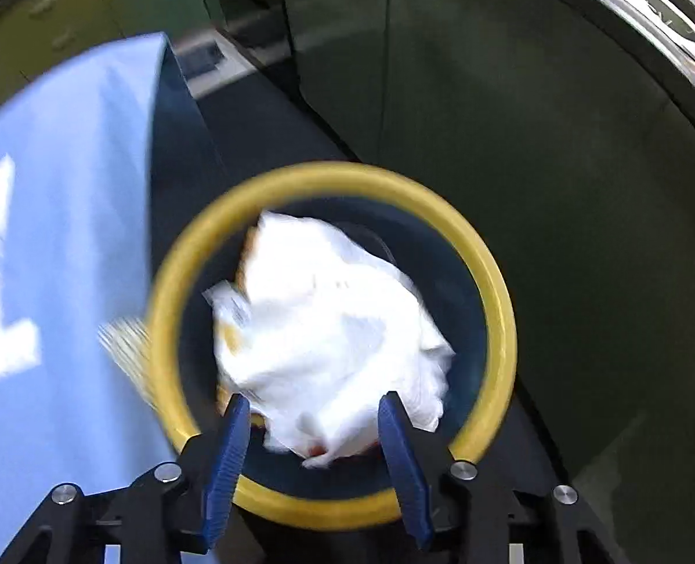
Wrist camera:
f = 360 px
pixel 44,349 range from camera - 156 mm
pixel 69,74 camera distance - 237 mm
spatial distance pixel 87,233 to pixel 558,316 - 609 mm
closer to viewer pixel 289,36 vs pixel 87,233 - Pixel 87,233
